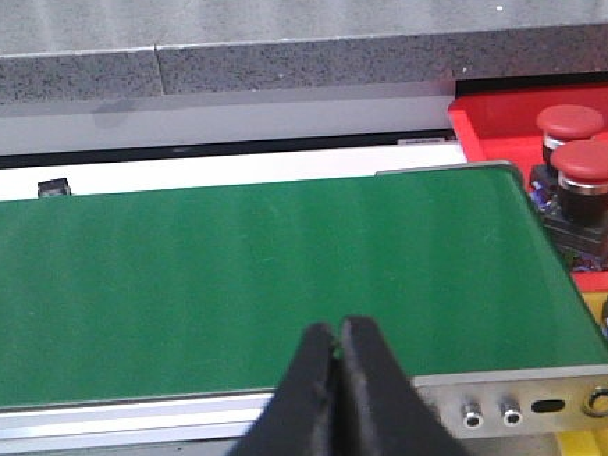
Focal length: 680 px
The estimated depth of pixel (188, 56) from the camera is 19.8 in.
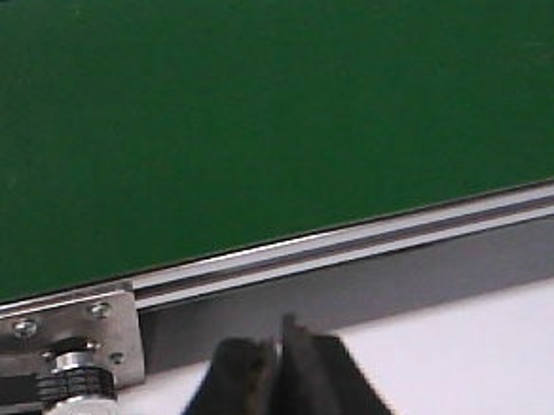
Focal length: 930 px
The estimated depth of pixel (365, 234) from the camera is 12.8 in.
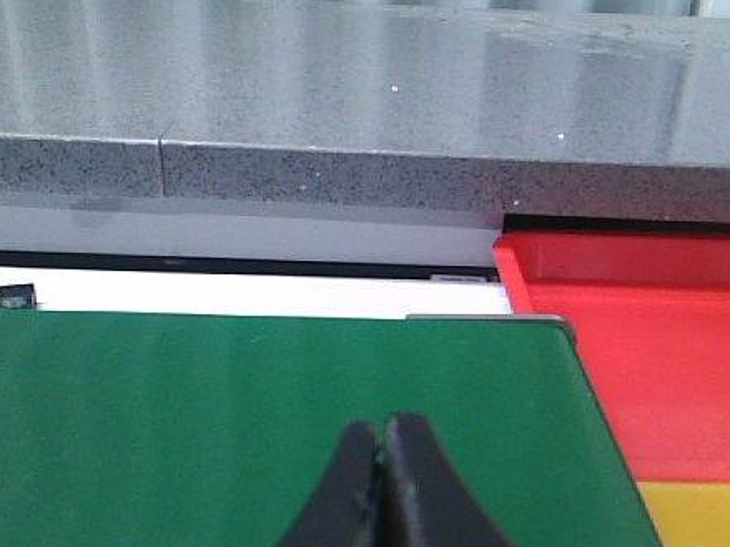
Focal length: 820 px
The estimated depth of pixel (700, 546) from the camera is 13.6 in.
